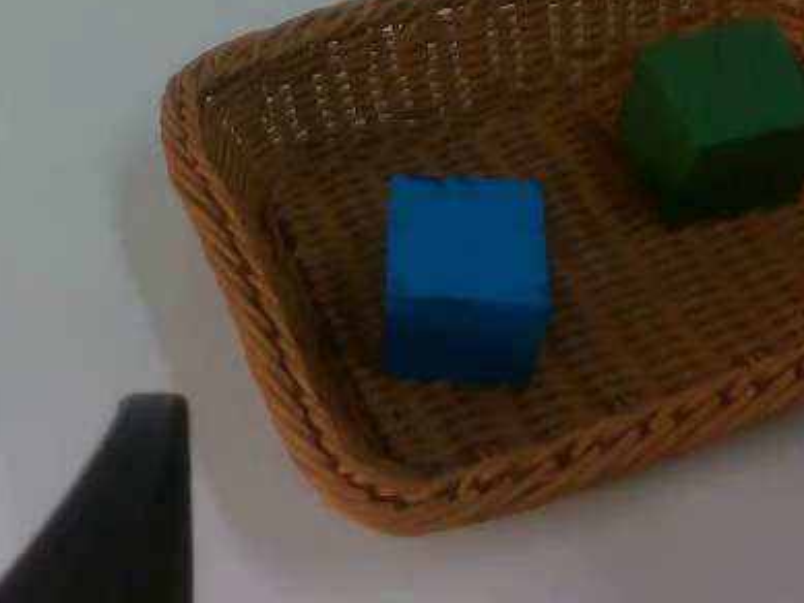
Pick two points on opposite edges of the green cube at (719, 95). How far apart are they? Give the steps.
Actual span ~ 6.5 cm
Edge pixels: (705, 33), (746, 210)
Apparent span = sqrt((746 - 705)**2 + (210 - 33)**2) = 182 px
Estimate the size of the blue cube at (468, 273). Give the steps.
Actual span ~ 6.8 cm
Edge pixels: (464, 383), (472, 179)
Apparent span = sqrt((472 - 464)**2 + (383 - 179)**2) = 204 px
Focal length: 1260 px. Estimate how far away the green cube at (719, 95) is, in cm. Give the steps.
Distance from the camera = focal length * actual span / apparent span = 1260 * 6.5 / 182 = 45.0 cm
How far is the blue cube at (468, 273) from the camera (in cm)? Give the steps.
Distance from the camera = focal length * actual span / apparent span = 1260 * 6.8 / 204 = 42.0 cm
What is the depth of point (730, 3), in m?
0.51
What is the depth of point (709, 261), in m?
0.45
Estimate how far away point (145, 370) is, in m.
0.45
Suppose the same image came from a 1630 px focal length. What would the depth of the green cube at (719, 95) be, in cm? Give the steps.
Distance from the camera = focal length * actual span / apparent span = 1630 * 6.5 / 182 = 58.2 cm
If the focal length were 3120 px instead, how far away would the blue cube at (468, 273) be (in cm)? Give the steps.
Distance from the camera = focal length * actual span / apparent span = 3120 * 6.8 / 204 = 104.0 cm
